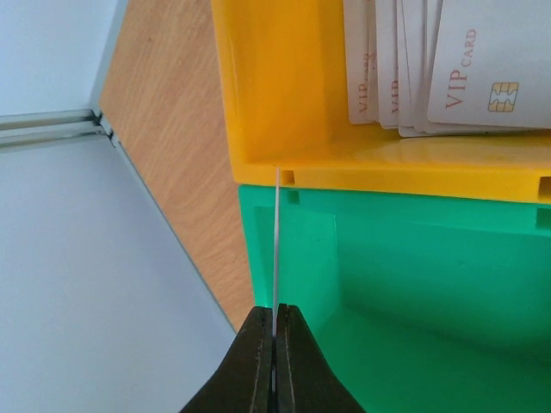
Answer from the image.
Input: how far between the spot at (133, 396) and the spot at (335, 15)
Report lengths in m.
Output: Approximately 0.378 m.
Input: Of the spot at (87, 183) and the spot at (405, 53), which is a longer way from the camera?
Output: The spot at (87, 183) is the more distant one.
Input: Estimate the real-world distance between the spot at (87, 183) and the spot at (383, 165). Report lengths in m.
Output: Around 0.404 m.
Input: the spot at (383, 165) vs the spot at (334, 127), which is further away
Output: the spot at (334, 127)
